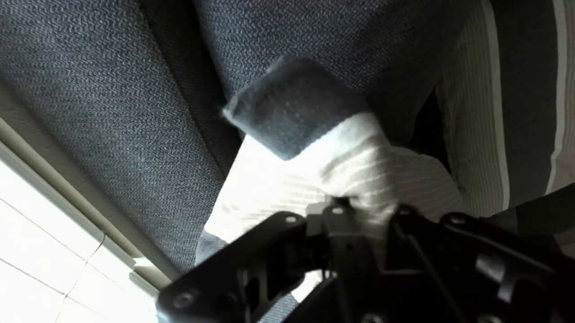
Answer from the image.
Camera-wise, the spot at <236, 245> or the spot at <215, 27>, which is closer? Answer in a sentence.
Out of the spot at <236, 245> and the spot at <215, 27>, closest to the camera is the spot at <236, 245>.
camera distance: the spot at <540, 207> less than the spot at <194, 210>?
No.
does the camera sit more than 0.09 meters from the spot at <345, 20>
Yes.
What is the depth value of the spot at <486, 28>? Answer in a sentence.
In camera coordinates, the spot at <486, 28> has a depth of 0.439 meters.
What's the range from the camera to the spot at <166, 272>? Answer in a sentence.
In this image, the depth of the spot at <166, 272> is roughly 0.512 meters.
